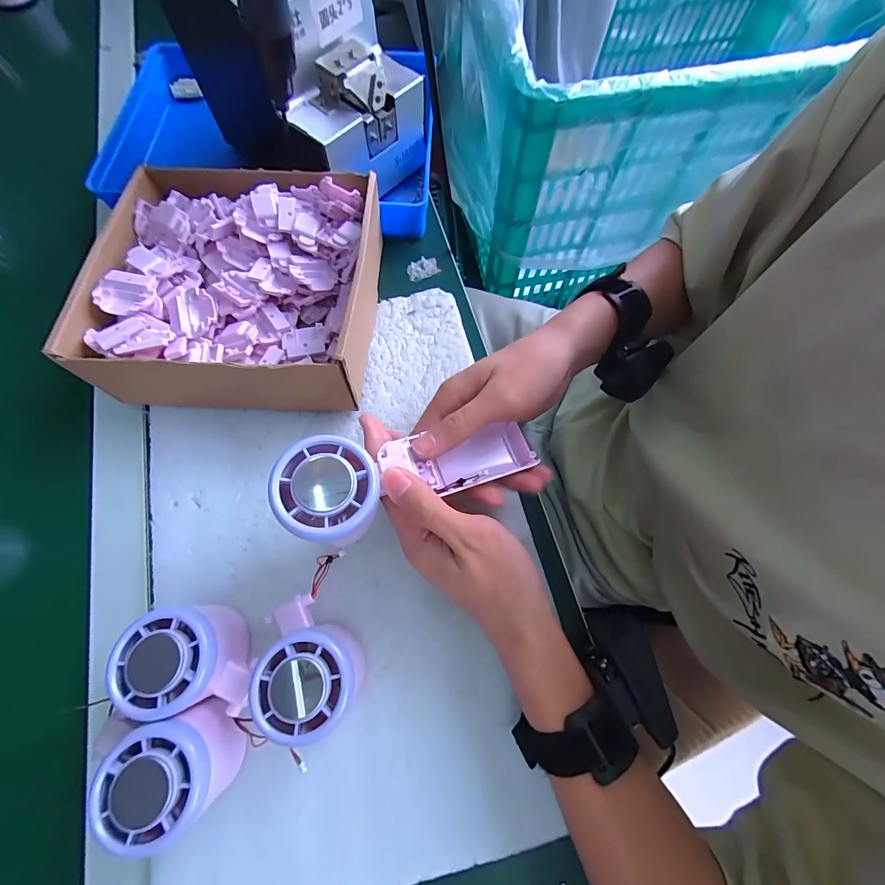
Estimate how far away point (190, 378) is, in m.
0.293
